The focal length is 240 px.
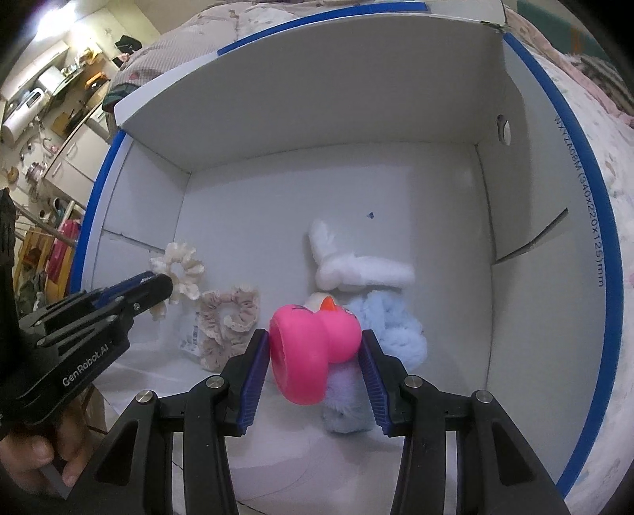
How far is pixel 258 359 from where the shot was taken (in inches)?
3.68

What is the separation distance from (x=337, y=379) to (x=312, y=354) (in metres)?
0.03

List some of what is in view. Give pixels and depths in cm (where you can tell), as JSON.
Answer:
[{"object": "pink rubber duck", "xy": [312, 344], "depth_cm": 9.4}, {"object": "box", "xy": [586, 221]}, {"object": "beige scrunchie", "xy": [228, 317], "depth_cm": 18.6}]

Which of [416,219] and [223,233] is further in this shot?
[223,233]

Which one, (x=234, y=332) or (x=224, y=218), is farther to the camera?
(x=224, y=218)

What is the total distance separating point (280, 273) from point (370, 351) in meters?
0.12

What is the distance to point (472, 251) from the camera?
150 mm

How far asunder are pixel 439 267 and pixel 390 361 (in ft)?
0.32

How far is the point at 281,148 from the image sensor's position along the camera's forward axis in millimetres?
215

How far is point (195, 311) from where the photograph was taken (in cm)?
20.7

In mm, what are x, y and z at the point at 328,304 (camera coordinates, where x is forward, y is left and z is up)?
(115, -6, -14)

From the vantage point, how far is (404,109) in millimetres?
144

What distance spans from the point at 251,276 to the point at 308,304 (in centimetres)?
6.9

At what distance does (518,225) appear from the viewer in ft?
0.35

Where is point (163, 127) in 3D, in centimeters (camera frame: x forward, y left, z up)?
(17.3, 14.9, 14.5)

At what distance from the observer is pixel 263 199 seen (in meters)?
0.22

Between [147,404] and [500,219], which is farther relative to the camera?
[500,219]

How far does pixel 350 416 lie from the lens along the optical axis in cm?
10.8
